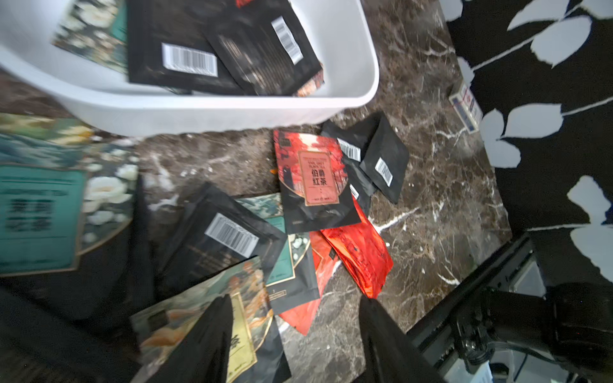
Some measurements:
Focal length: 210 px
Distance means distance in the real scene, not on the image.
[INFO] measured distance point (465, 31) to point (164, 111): 74.8 centimeters
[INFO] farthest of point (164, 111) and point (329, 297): point (329, 297)
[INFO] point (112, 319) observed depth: 11.5 centimeters
